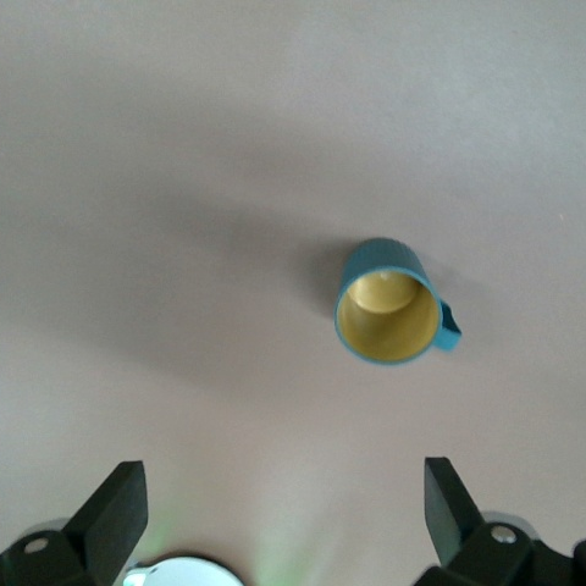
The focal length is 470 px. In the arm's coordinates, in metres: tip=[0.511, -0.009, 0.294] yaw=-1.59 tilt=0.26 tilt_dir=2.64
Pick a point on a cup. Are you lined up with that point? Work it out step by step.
Cup: at (393, 316)
Where the gripper would land: (340, 250)
Gap right in the picture ≈ 0.050 m
Gap up in the picture ≈ -0.058 m
Picture right, in the arm's axes = (cos(yaw), sin(yaw)) = (cos(-1.59), sin(-1.59)) = (-0.019, -1.000)
Picture up, in the arm's axes = (-sin(yaw), cos(yaw)) = (1.000, -0.019)
Move = gap right * picture right + gap up * picture up = 0.050 * (-0.019, -1.000) + (-0.058) * (1.000, -0.019) = (-0.059, -0.049) m
New position = tip + move = (0.511, -0.009) + (-0.059, -0.049) = (0.452, -0.058) m
Length of the move = sqrt((-0.059)^2 + (-0.049)^2) = 0.077 m
Lined up (within 0.02 m)? 0.077 >= 0.02, so no
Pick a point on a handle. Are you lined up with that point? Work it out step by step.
Handle: at (451, 335)
Where the gripper would land: (340, 250)
Gap right in the picture ≈ 0.099 m
Gap up in the picture ≈ -0.063 m
Picture right, in the arm's axes = (cos(yaw), sin(yaw)) = (cos(-1.59), sin(-1.59)) = (-0.019, -1.000)
Picture up, in the arm's axes = (-sin(yaw), cos(yaw)) = (1.000, -0.019)
Move = gap right * picture right + gap up * picture up = 0.099 * (-0.019, -1.000) + (-0.063) * (1.000, -0.019) = (-0.065, -0.098) m
New position = tip + move = (0.511, -0.009) + (-0.065, -0.098) = (0.446, -0.107) m
Length of the move = sqrt((-0.065)^2 + (-0.098)^2) = 0.118 m
Lined up (within 0.02 m)? 0.118 >= 0.02, so no
